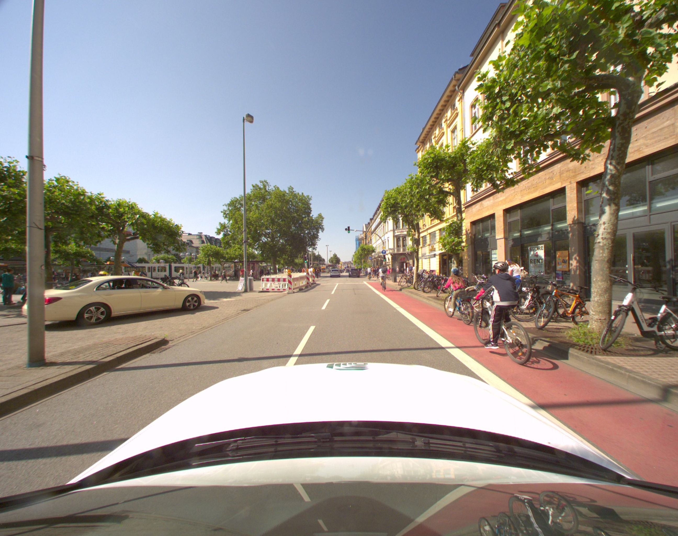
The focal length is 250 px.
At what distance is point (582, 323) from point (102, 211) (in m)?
20.5

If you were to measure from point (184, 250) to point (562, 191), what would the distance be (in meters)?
20.7

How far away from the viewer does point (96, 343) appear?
5.03 meters

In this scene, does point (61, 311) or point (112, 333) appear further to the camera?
point (61, 311)

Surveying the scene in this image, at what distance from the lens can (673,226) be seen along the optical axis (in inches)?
338

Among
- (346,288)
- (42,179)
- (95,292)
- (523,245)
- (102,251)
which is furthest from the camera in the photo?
(102,251)

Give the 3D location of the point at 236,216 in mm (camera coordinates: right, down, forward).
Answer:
(-17080, -7855, 40337)

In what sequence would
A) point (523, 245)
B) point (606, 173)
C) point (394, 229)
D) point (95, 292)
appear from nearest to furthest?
point (606, 173) < point (95, 292) < point (523, 245) < point (394, 229)

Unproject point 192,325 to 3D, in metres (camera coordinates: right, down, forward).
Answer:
(-4.43, 1.71, 7.44)

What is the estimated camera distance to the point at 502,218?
14664 millimetres

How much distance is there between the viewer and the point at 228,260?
3628 centimetres

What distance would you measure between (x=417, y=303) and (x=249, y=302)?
7928 mm

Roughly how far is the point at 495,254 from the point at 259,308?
14424 millimetres

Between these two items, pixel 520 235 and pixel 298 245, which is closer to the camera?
pixel 520 235

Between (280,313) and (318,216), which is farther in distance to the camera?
(318,216)

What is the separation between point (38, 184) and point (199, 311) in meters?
6.87

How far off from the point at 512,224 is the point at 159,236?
20.5 m

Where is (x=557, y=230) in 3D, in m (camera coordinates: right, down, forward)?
(9.44, -1.57, 11.21)

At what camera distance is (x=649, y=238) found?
493 inches

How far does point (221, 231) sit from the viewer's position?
44.8 m

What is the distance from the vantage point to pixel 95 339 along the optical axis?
592cm

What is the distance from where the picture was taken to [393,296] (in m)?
13.4

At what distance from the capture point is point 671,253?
7.28 m
